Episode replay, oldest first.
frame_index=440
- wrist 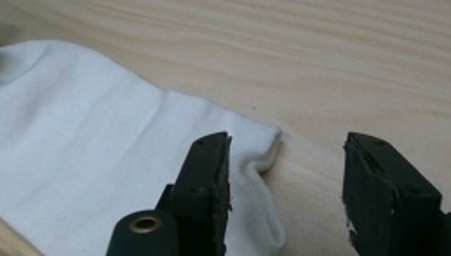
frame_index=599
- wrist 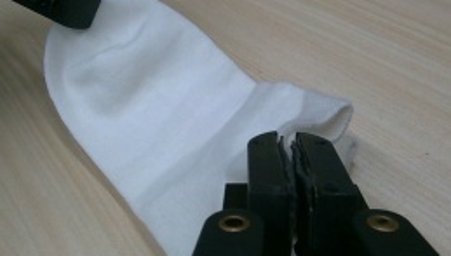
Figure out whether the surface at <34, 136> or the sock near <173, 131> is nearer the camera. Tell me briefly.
The sock near <173, 131>, I think.
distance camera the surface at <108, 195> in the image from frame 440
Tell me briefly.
About 15.2 cm.
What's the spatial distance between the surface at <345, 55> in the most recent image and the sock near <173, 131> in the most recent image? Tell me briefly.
Roughly 9.6 cm.
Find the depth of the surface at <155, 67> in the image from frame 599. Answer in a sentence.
I'd say 19.4 cm.
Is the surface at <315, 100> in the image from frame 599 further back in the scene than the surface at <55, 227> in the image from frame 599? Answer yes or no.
No.
